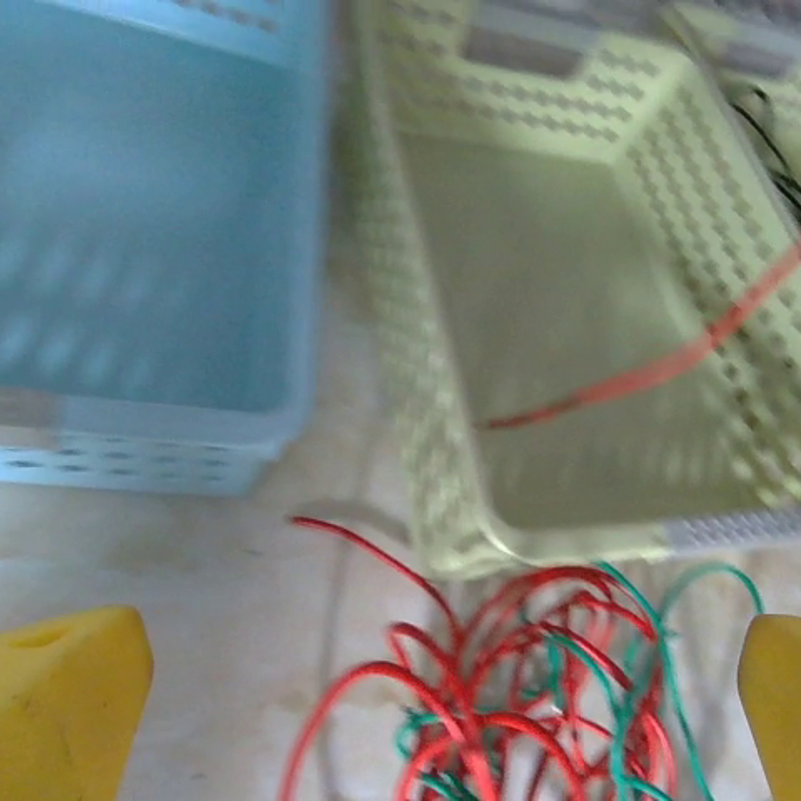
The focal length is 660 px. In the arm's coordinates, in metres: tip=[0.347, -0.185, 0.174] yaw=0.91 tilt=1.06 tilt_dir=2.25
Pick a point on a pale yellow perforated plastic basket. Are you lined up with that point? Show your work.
Pale yellow perforated plastic basket: at (559, 229)
Going straight down, the gripper lands at: (265, 742)
Offset right in the image ~ 0.131 m
Offset up in the image ~ 0.281 m
Image right, in the arm's axes = (cos(yaw), sin(yaw)) = (cos(0.91), sin(0.91)) = (0.614, 0.790)
Image up, in the arm's axes = (-sin(yaw), cos(yaw)) = (-0.790, 0.614)
Move = offset right * image right + offset up * image up = 0.131 * (0.614, 0.790) + 0.281 * (-0.790, 0.614) = (-0.142, 0.276) m
New position = tip + move = (0.347, -0.185) + (-0.142, 0.276) = (0.205, 0.091) m
Length of the move = sqrt((-0.142)**2 + 0.276**2) = 0.310 m
Lined up (within 0.02 m)? 0.310 >= 0.02, so no
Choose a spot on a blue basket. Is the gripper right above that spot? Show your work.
Blue basket: at (122, 154)
Going straight down, the gripper lands at: (265, 742)
Offset right in the image ~ -0.105 m
Offset up in the image ~ 0.244 m
Image right, in the arm's axes = (cos(yaw), sin(yaw)) = (cos(0.91), sin(0.91)) = (0.614, 0.790)
Image up, in the arm's axes = (-sin(yaw), cos(yaw)) = (-0.790, 0.614)
Move = offset right * image right + offset up * image up = -0.105 * (0.614, 0.790) + 0.244 * (-0.790, 0.614) = (-0.257, 0.067) m
New position = tip + move = (0.347, -0.185) + (-0.257, 0.067) = (0.090, -0.118) m
Length of the move = sqrt((-0.257)**2 + 0.067**2) = 0.266 m
Lined up (within 0.02 m)? 0.266 >= 0.02, so no
